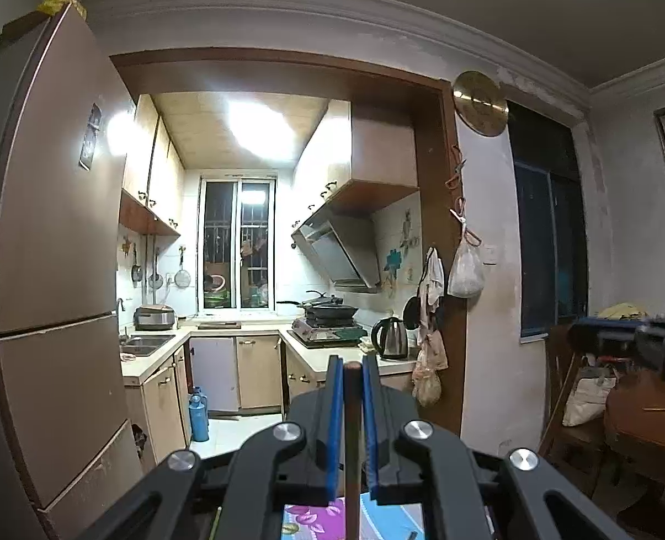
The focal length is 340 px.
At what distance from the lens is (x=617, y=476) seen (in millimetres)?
920

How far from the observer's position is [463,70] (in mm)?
1305

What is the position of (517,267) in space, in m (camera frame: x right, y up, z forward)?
(0.808, 0.020, 1.342)

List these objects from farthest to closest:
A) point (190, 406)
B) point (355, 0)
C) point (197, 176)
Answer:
point (197, 176)
point (190, 406)
point (355, 0)

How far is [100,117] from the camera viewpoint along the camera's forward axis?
2.138 ft

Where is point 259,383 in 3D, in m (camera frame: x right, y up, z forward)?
(-0.617, -0.940, 2.696)

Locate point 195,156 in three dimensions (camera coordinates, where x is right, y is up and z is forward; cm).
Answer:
(-118.1, 98.1, 265.6)

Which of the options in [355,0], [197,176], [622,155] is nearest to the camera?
[355,0]

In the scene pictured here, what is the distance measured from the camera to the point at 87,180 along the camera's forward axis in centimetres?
64.6

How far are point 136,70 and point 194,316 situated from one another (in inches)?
95.27

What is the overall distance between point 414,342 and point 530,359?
56.6 centimetres

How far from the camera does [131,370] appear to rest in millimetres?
1253

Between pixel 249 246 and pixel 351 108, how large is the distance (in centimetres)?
209.9

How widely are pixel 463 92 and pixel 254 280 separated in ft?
8.431

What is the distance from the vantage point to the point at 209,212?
3.181 m

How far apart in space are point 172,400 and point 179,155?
1960mm

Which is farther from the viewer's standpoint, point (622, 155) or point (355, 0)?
point (622, 155)

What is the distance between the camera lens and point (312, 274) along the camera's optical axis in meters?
3.205

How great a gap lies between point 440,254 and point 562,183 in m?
1.010

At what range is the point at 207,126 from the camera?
2123 millimetres

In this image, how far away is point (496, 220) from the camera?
1.316 meters

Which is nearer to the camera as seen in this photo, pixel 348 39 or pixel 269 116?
pixel 348 39

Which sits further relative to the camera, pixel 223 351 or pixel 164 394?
pixel 223 351
